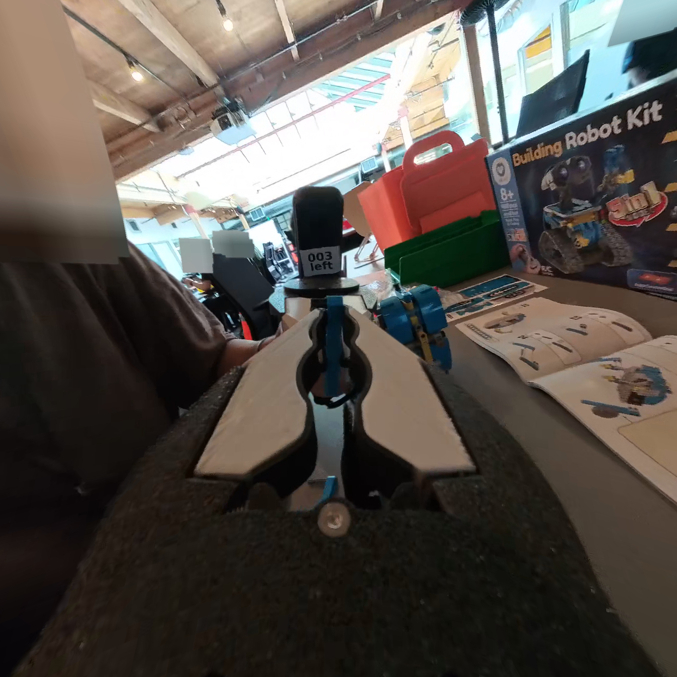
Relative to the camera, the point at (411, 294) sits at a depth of 32.0 centimetres.
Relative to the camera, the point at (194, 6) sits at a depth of 292.0 centimetres.
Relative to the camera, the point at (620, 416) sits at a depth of 22.0 centimetres.
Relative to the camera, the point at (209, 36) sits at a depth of 332.4 centimetres.
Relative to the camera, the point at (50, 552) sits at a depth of 23.5 centimetres.
